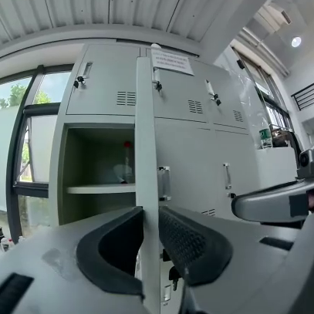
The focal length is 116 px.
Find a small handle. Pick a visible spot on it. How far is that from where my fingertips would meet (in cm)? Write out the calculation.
Where the fingertips would meet: at (155, 203), depth ≈ 11.0 cm
Small handle: at (163, 183), depth ≈ 35.5 cm
Ahead = object depth - fingertip depth = 35.5 - 11.0 = 24.5 cm
Right of the fingertips ≈ 4.1 cm
Down from the fingertips ≈ 5.4 cm
Total distance = sqrt(ahead^2 + right^2 + down^2) = sqrt(24.5^2 + 4.1^2 + 5.4^2) = 25.4 cm
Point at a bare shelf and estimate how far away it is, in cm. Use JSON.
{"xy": [101, 190], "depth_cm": 32.2}
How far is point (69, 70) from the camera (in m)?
1.179
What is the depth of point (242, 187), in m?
0.434
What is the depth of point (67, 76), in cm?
118.4
